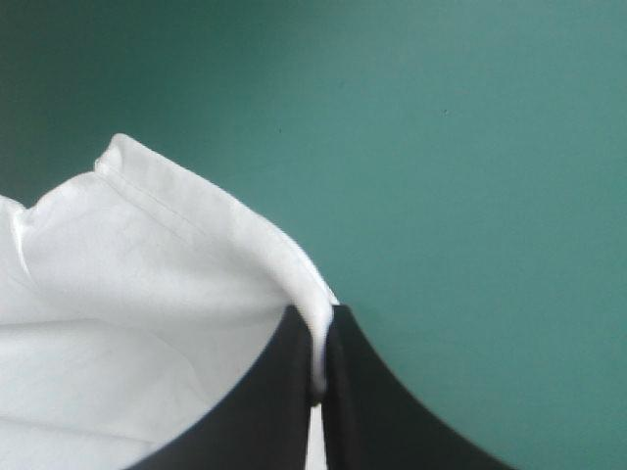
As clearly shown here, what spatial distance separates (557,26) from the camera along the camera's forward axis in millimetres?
333

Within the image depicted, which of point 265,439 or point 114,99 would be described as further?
point 114,99

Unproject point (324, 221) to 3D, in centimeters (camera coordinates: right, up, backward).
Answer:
(0.8, -0.6, -30.5)

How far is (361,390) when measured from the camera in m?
0.081

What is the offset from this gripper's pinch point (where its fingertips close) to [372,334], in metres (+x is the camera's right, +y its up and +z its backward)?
(0.034, -0.040, -0.164)

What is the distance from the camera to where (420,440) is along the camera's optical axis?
0.066m

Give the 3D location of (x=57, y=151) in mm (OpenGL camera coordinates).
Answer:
(-166, 40, -318)

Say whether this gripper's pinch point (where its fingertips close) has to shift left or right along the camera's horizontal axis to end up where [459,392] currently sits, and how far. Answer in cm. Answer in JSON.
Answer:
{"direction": "right", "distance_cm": 8.3}

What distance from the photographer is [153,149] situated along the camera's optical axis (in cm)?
31.9

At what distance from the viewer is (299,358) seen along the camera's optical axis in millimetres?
92

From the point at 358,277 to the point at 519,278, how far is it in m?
0.097

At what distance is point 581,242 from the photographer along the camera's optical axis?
298mm

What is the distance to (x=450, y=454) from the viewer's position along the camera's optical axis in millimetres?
62

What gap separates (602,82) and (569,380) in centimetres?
19.2

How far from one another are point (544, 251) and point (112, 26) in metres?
0.324

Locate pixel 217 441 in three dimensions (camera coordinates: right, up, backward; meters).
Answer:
(-0.013, -0.031, -0.065)

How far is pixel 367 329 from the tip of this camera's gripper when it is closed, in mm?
172

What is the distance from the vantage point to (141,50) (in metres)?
0.337

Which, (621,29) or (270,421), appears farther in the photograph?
(621,29)

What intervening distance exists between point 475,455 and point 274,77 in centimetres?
30.0

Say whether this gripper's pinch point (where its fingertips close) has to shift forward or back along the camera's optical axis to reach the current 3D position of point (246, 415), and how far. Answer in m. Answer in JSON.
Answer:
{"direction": "back", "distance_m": 0.050}

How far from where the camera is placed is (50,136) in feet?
1.051

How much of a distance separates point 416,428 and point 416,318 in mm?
226

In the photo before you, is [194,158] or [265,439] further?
[194,158]

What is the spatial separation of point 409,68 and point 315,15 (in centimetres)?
7.6
